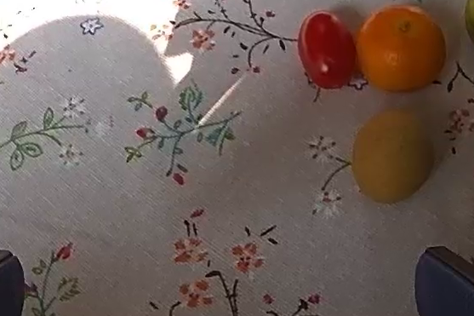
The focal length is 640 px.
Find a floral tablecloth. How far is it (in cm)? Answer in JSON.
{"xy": [69, 42], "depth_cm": 26.1}
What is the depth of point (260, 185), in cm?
21.6
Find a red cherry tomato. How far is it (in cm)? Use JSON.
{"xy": [326, 50], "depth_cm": 22.5}
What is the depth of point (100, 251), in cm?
20.9
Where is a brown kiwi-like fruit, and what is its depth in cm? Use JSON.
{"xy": [391, 155], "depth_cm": 19.6}
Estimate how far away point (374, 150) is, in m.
0.198
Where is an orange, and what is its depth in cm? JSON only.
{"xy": [399, 47], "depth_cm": 21.4}
